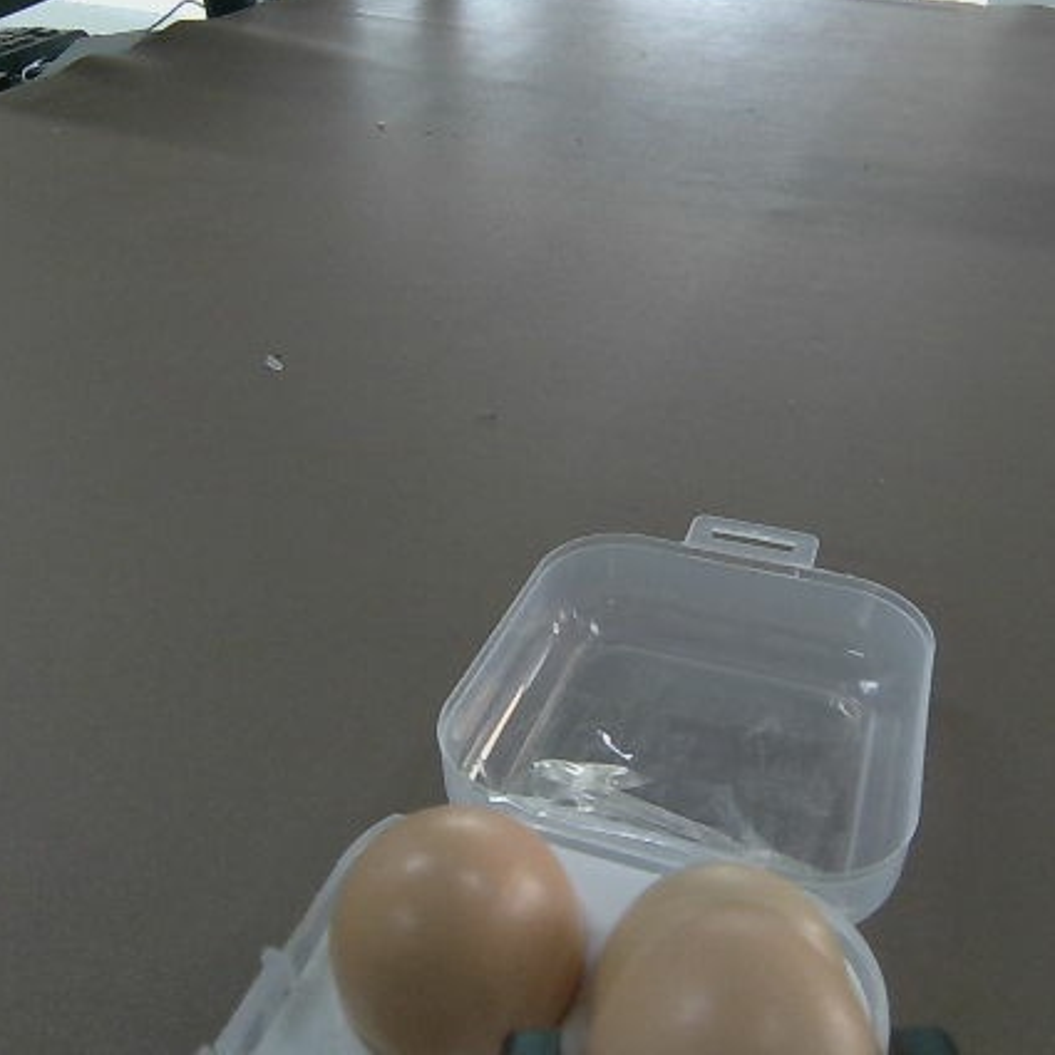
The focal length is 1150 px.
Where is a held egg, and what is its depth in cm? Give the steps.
Pixel: (733, 966)
Endpoints: (599, 959), (845, 959)
Apparent size = 845 - 599 = 246 px
True size ≈ 3.9 cm
Depth = focal length · true size / apparent size = 1150 · 3.9 / 246 = 18.2 cm
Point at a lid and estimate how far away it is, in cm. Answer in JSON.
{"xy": [708, 696], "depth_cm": 29.6}
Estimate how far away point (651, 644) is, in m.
0.308
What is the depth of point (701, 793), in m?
0.269
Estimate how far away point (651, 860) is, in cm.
21.4
